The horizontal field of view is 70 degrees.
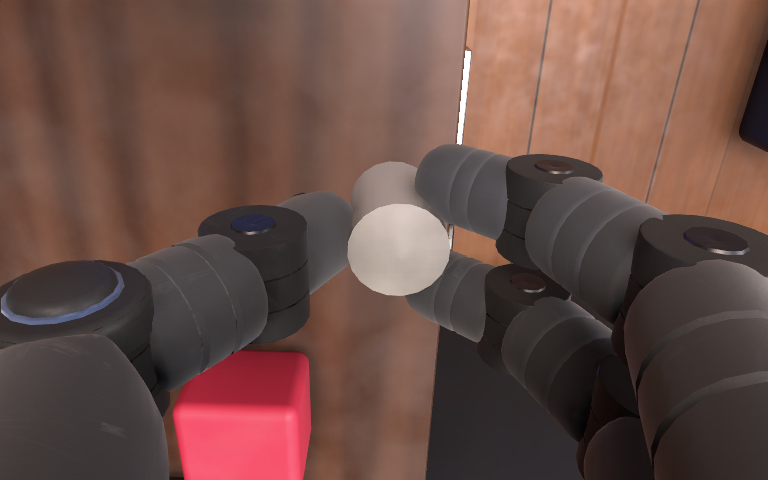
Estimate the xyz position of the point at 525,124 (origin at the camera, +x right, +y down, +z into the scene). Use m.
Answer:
(0.296, -0.241, 1.156)

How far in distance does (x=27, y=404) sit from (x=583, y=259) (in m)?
0.090

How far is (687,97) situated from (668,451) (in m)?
1.259

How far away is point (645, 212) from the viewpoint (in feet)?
0.330

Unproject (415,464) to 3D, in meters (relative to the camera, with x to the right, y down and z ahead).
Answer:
(0.019, 0.138, 0.341)

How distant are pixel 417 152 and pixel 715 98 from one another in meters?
1.127

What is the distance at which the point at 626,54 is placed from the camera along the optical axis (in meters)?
1.093

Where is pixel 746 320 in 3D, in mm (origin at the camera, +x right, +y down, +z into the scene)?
(45, 10, 68)

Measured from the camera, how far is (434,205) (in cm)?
13.9

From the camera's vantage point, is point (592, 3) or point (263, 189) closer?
point (263, 189)

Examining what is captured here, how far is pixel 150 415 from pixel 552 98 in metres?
1.162

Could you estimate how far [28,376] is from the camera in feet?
0.242

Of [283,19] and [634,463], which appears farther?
[283,19]

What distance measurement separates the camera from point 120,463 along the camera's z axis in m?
0.067

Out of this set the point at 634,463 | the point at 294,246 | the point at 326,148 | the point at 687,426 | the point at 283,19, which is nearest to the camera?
the point at 687,426

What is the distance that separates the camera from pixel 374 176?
0.512 ft

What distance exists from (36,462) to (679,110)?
4.242 ft

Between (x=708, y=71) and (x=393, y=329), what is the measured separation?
1.105 m

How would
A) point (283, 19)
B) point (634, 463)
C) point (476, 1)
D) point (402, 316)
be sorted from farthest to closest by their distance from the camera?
point (476, 1)
point (402, 316)
point (283, 19)
point (634, 463)

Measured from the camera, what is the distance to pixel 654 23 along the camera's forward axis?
1067 mm

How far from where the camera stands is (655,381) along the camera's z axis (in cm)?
7.1

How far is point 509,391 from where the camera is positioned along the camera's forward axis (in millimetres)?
935

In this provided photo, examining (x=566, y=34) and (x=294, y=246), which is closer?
(x=294, y=246)
